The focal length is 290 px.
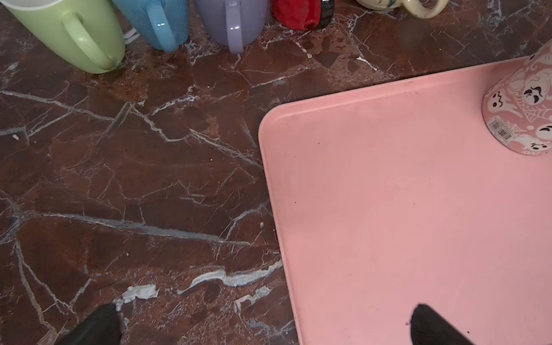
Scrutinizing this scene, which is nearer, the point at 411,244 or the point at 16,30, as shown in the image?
the point at 411,244

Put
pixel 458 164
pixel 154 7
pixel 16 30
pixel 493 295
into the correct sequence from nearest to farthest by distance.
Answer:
1. pixel 154 7
2. pixel 493 295
3. pixel 458 164
4. pixel 16 30

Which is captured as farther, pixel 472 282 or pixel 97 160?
pixel 97 160

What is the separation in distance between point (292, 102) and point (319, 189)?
0.099 metres

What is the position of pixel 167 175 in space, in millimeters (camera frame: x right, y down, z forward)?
(-114, 2, 300)

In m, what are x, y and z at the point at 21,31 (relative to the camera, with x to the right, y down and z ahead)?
(-0.319, -0.165, 0.343)

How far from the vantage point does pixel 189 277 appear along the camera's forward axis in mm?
274

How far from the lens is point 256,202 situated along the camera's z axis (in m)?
0.295

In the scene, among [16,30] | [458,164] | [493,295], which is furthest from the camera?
[16,30]

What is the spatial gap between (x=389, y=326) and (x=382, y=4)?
32.4 cm

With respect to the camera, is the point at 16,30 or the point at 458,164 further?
the point at 16,30

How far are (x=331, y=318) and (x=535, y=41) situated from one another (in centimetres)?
40.5

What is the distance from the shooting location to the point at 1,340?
0.254 m

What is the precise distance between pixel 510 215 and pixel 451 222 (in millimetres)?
61

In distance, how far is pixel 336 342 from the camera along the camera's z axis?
261mm

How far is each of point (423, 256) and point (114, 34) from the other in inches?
14.86

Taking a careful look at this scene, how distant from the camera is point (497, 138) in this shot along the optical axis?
1.045ft

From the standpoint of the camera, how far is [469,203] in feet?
0.985

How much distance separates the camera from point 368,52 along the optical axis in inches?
13.84

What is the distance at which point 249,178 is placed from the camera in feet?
0.991

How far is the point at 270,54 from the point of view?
0.345m

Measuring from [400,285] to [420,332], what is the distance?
20.2cm

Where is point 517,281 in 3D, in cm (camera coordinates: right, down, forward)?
(22.6, 9.5, 28.1)
